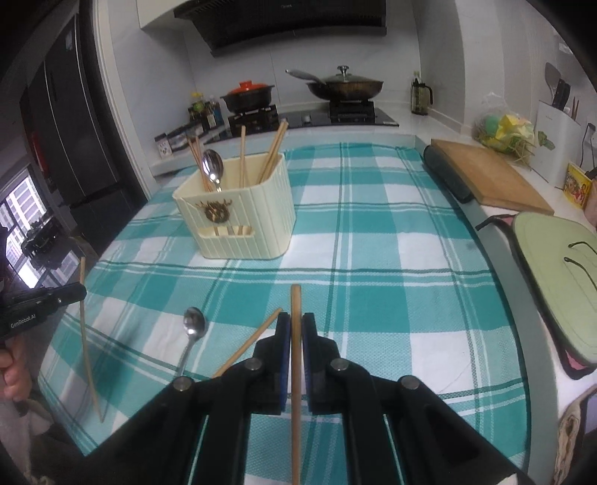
Prompt: What's the range from the camera to pixel column 445, row 300?
Response: 24.7 centimeters

Prompt: Which is nearer in depth, pixel column 403, row 162 or pixel column 466, row 332?
Response: pixel column 466, row 332

Prompt: Estimate the distance between the camera and pixel column 120, row 276.
Response: 38.7 centimeters

Prompt: Looking at this photo, what's the depth of pixel column 390, row 71?
Response: 80.8 centimeters

Prompt: How much distance separates the camera from pixel column 323, row 119?
Response: 77.3 centimeters

Prompt: Let me know the depth of pixel column 202, row 342.
Response: 26.4 centimeters

